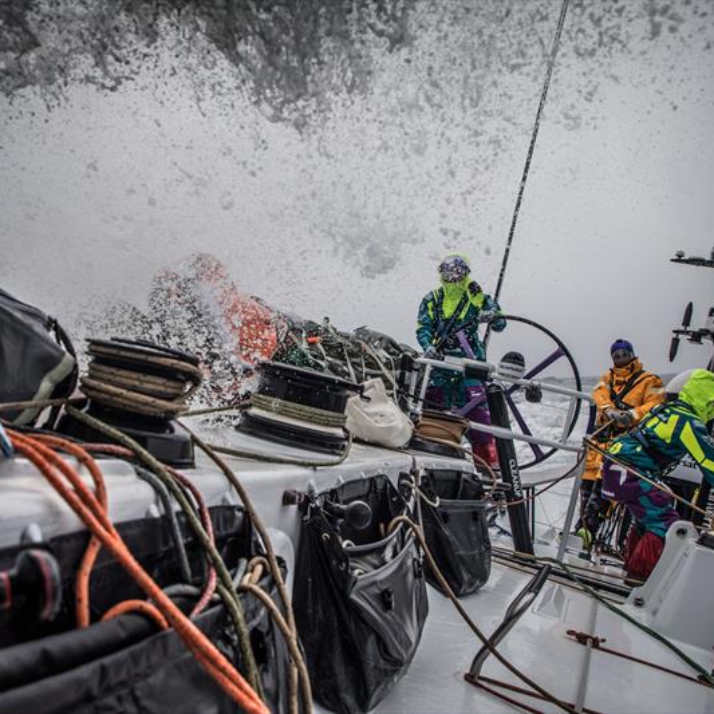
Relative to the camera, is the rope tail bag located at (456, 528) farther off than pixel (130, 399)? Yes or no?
yes
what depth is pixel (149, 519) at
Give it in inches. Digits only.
47.6
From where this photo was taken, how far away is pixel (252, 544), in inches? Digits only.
55.8
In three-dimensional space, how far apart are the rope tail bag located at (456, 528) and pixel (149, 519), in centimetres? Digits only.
187.2
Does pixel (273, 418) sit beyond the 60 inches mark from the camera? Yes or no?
yes
